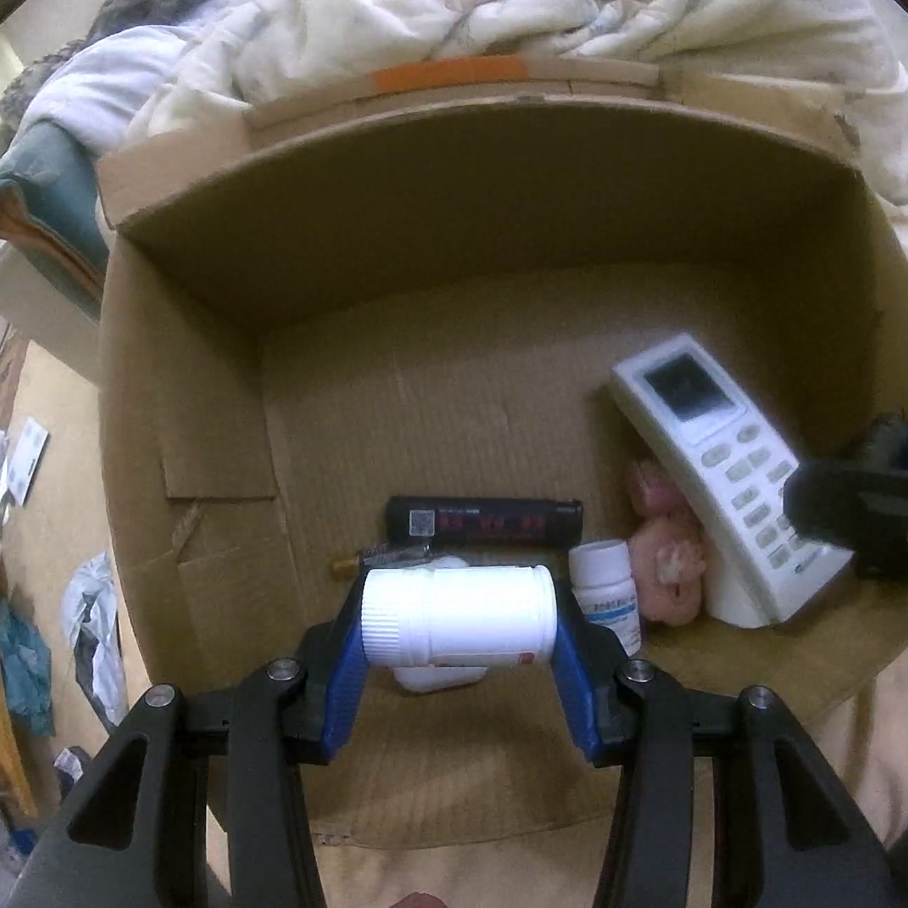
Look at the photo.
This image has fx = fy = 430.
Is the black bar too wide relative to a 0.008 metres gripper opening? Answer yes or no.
yes
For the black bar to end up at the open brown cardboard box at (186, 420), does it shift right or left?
left
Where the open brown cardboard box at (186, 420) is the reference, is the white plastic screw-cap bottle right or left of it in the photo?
right
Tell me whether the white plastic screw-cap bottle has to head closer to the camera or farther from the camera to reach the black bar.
farther
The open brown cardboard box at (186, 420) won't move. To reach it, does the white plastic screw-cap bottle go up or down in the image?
up
